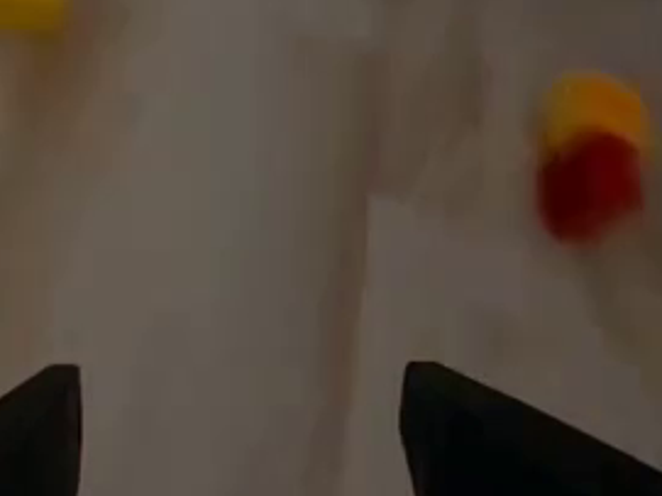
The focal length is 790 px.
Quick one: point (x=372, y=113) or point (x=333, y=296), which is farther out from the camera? Point (x=372, y=113)
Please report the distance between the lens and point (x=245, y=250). Approx. 0.285 m
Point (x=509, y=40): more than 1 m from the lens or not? No
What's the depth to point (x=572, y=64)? Approx. 0.401 m
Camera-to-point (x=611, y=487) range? Approx. 0.075 m
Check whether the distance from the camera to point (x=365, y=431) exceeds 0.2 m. Yes
